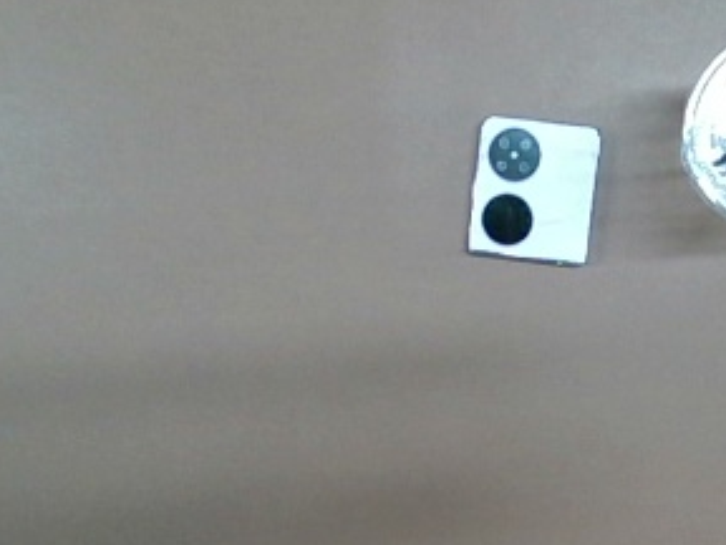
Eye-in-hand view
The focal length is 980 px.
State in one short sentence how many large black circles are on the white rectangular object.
There are two large black circles on it.

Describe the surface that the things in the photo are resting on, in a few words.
A plain brownish-grey surface

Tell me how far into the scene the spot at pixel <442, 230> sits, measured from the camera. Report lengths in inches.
24.8 inches

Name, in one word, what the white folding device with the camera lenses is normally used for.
Communication

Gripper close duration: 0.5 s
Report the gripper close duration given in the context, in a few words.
0.5 s

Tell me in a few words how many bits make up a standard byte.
Eight bits

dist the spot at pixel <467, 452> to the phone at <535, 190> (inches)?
7.0 inches

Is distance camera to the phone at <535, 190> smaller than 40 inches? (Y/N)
Y

